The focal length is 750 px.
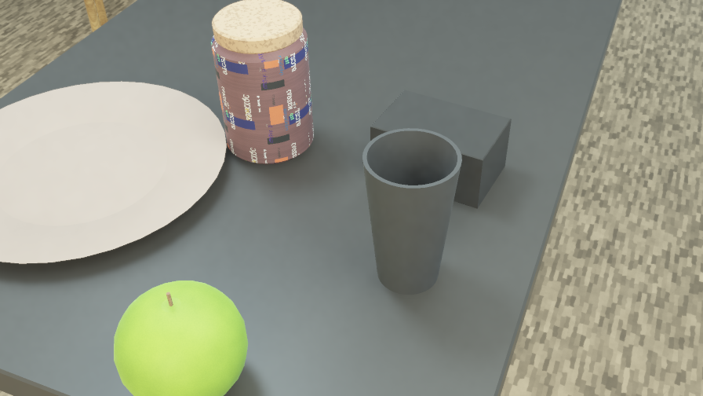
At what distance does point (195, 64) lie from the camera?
32.90 inches

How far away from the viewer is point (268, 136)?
664 millimetres

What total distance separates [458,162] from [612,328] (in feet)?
4.353

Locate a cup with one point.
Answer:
[410,209]

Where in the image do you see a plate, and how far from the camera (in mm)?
(100, 167), 687 mm

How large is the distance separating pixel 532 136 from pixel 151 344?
0.425 metres

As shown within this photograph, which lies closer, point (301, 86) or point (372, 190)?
point (372, 190)

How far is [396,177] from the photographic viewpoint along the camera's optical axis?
21.84 inches

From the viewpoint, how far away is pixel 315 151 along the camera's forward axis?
70.6 cm

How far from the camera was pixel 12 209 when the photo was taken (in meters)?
0.645

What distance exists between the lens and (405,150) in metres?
0.543

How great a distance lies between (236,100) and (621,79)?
2.114 metres

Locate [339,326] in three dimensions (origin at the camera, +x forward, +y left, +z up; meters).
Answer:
(0.543, 0.009, -0.093)

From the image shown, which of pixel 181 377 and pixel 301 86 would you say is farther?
pixel 301 86

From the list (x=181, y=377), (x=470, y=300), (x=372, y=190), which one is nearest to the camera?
(x=181, y=377)

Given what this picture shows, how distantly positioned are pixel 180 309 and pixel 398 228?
6.14 inches

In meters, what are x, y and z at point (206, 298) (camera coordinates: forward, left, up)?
(0.468, 0.090, -0.063)

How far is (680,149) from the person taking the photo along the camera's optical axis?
7.170ft

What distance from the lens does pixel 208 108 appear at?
737 millimetres

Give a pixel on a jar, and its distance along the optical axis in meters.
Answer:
[264,80], 0.628 meters
